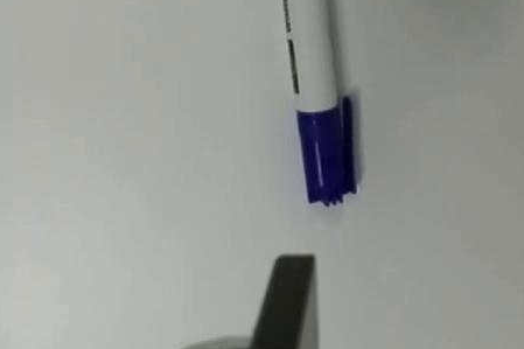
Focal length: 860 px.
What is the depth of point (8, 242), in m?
0.337
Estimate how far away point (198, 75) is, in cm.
31.4
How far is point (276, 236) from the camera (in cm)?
34.2
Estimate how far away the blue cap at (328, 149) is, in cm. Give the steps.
True span ≈ 3.5 cm
Endpoints: (324, 111), (335, 203)
Span in the image = √((335 − 324)² + (203 − 111)²) = 93 px
Depth = focal length × true span / span in the image = 860 × 3.5 / 93 = 32.4 cm
